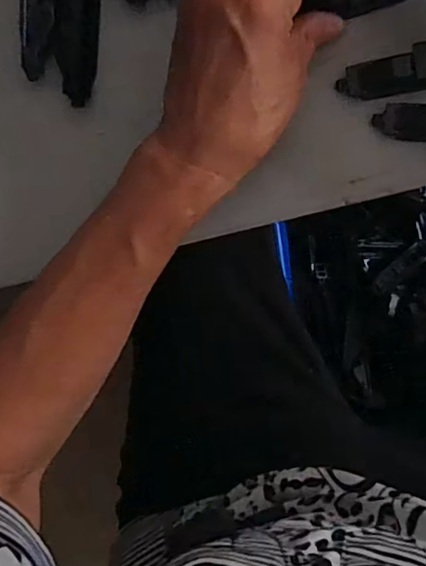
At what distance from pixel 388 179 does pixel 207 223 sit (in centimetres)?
10.3

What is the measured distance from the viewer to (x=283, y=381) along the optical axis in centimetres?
43.4

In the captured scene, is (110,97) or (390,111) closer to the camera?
(390,111)

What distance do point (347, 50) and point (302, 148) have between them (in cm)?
5.7

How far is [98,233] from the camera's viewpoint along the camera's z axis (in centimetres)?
27.8

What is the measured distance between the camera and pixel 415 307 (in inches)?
22.10

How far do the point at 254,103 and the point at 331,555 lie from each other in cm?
21.7

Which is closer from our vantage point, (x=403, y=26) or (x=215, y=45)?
(x=215, y=45)

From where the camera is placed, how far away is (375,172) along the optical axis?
287 millimetres

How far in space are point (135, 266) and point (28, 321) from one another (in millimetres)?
63

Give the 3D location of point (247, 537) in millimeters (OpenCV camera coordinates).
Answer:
(17, 124, 270)

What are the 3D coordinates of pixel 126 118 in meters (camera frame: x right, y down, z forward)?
(-0.050, -0.096, 0.314)

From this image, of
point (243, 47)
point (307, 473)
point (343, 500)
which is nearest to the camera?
point (243, 47)

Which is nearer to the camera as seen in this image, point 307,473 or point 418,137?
point 418,137

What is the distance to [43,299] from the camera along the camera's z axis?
0.930 ft

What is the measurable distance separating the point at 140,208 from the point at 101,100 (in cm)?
8.8

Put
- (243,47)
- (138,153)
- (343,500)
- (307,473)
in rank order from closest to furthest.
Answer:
(243,47) < (138,153) < (343,500) < (307,473)

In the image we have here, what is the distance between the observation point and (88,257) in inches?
11.00

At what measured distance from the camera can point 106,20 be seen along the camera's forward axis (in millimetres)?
306

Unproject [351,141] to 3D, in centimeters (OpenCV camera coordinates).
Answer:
(7.5, -7.7, 28.6)

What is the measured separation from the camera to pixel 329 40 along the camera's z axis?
0.278 metres

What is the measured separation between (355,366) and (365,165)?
1.096 ft

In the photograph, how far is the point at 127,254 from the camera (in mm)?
268
